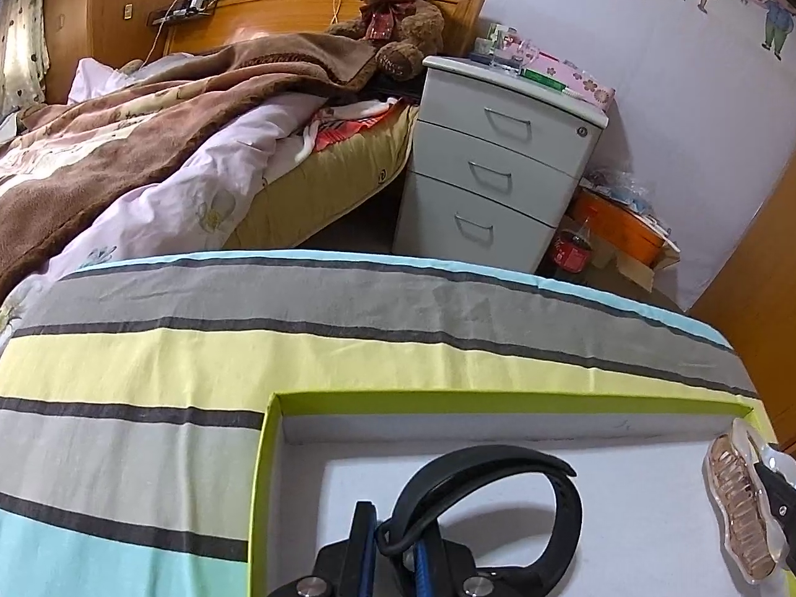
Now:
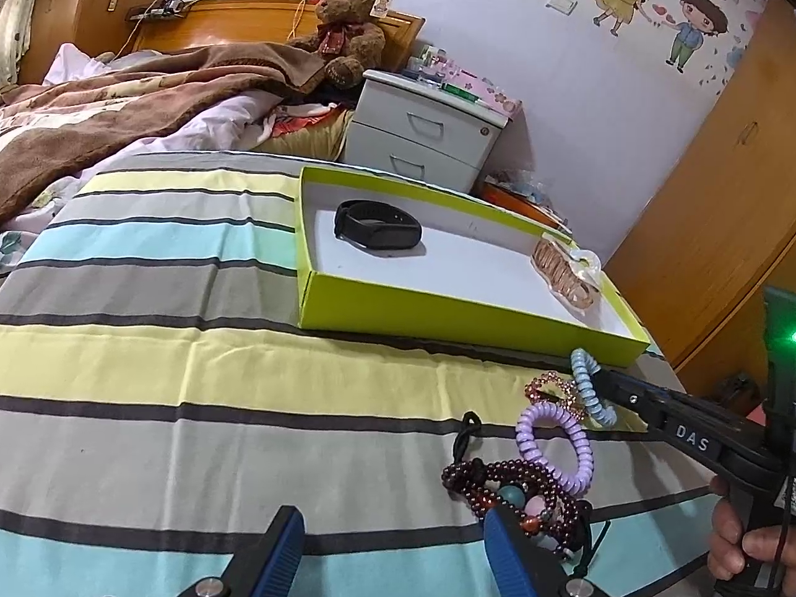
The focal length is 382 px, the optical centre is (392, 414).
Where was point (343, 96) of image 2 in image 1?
[404, 90]
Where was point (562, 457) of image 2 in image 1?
out of view
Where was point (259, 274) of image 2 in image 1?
out of view
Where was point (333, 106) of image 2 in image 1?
[393, 102]
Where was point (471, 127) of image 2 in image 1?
[564, 126]
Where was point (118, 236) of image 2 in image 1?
[20, 555]
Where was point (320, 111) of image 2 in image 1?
[377, 110]
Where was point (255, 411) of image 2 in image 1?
out of view
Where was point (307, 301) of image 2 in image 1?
out of view
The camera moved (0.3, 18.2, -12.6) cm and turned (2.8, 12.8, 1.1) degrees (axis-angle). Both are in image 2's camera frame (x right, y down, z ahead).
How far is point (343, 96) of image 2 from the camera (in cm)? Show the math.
Same point in image 1: (404, 90)
Lens distortion: too large to triangulate
Depth ≈ 81.6 cm
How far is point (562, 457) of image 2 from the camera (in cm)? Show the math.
Same point in image 1: out of view, so can't triangulate
Depth ≈ 19.6 cm
